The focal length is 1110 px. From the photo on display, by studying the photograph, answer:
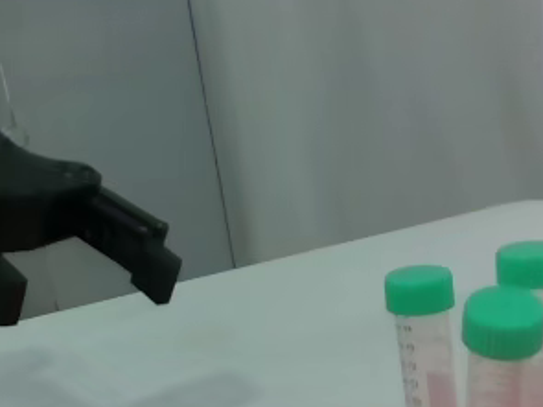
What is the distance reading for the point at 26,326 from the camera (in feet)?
2.438

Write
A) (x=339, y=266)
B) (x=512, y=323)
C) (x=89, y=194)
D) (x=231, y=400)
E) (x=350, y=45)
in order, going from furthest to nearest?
(x=350, y=45)
(x=339, y=266)
(x=231, y=400)
(x=89, y=194)
(x=512, y=323)

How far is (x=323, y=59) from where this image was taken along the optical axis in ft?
5.209

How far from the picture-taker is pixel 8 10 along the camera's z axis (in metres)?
2.014

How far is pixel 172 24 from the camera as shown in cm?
205.1

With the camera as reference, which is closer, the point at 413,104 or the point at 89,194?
the point at 89,194

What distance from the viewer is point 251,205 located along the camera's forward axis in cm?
197.7

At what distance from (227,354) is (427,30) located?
748 millimetres

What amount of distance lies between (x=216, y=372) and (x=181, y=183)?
1.493 meters

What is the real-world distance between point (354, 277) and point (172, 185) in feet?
4.456

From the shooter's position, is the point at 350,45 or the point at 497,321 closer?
the point at 497,321

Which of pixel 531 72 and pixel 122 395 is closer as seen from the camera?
pixel 122 395

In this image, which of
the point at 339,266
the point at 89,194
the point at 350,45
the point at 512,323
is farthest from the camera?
the point at 350,45

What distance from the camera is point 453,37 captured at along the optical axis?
1274 millimetres

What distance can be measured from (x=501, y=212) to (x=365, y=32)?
0.612m

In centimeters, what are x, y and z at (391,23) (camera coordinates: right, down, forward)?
(14.2, -21.5, 139.3)

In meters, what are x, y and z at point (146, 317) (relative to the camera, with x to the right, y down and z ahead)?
(-0.083, 0.076, 0.737)

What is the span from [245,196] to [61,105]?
0.385 m

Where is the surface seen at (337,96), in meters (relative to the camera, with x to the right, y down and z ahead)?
(0.090, -0.146, 1.569)

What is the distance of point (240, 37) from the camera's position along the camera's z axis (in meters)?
1.853

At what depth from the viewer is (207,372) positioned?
24.84 inches

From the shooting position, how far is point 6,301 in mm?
405

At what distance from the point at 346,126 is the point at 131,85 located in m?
0.631
